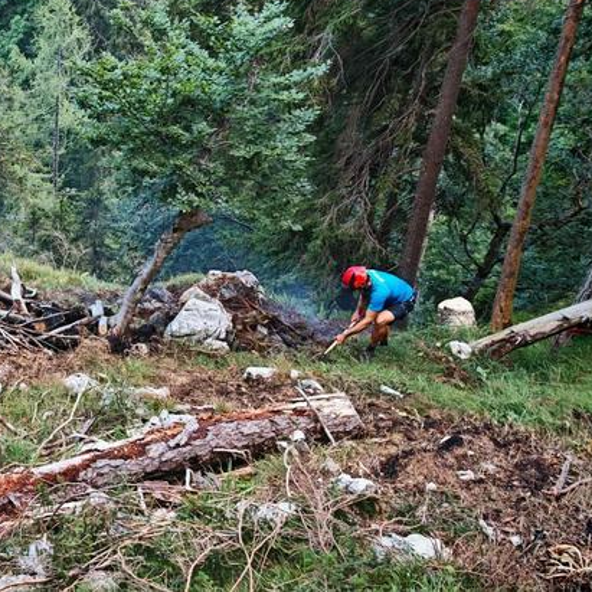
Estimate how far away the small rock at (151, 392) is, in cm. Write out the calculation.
Endpoints: (133, 393), (170, 393)
Actual size ≈ 36.9 cm
Apparent size = 170 − 133 = 37 px
Focal length ≈ 650 px
Distance from the camera = focal length × actual size / apparent size = 650 × 36.9 / 37 = 648.2 cm
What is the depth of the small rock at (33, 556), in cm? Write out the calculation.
Endpoints: (40, 538), (40, 576)
Actual size ≈ 23.3 cm
Apparent size = 576 − 538 = 38 px
Distance from the camera = focal length × actual size / apparent size = 650 × 23.3 / 38 = 398.6 cm
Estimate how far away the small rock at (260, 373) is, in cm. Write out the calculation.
Endpoints: (243, 372), (276, 374)
Actual size ≈ 36.3 cm
Apparent size = √((276 − 243)² + (374 − 372)²) = 33 px
Distance from the camera = focal length × actual size / apparent size = 650 × 36.3 / 33 = 715.0 cm
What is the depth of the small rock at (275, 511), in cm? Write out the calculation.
Endpoints: (253, 514), (297, 512)
Actual size ≈ 28.9 cm
Apparent size = √((297 − 253)² + (514 − 512)²) = 44 px
Distance from the camera = focal length × actual size / apparent size = 650 × 28.9 / 44 = 426.9 cm
